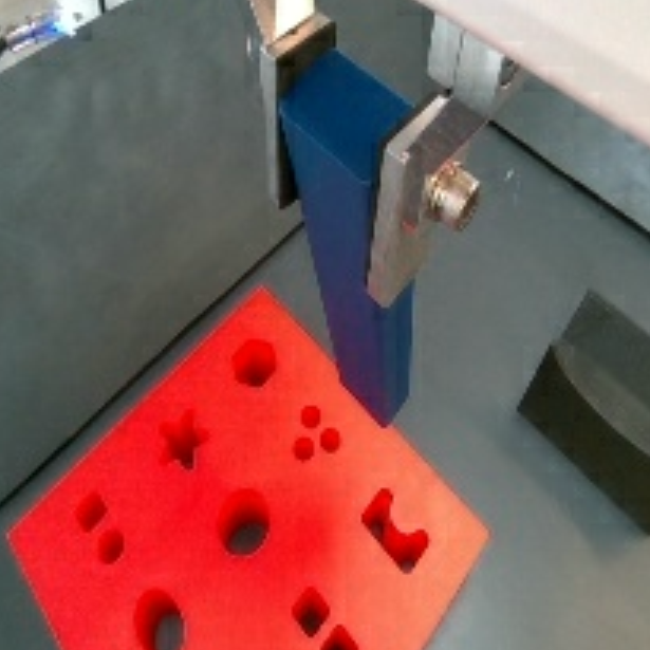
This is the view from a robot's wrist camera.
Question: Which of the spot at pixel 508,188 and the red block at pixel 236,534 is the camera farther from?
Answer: spot at pixel 508,188

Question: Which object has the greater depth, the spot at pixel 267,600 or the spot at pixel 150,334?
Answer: spot at pixel 150,334

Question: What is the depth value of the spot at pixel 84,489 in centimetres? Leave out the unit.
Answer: 33.5

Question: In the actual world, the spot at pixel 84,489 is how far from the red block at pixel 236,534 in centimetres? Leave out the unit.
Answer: 10.8

